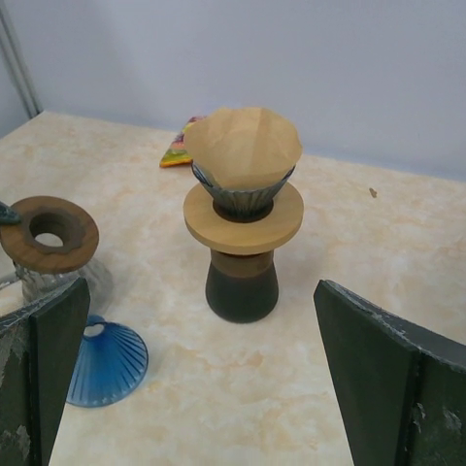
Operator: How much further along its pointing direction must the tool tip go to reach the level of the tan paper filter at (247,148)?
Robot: About 18.9 centimeters, forward only.
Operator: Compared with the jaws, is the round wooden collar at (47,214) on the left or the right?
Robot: Left, as far as I can tell.
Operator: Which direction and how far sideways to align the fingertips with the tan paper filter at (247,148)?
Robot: I'd say 3.5 centimeters to the right.
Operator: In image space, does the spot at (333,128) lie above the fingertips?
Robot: Yes.
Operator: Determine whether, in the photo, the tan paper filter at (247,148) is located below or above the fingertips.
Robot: The tan paper filter at (247,148) appears above the fingertips in the photo.
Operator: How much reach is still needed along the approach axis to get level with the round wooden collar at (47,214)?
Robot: Estimated 20.3 centimeters.
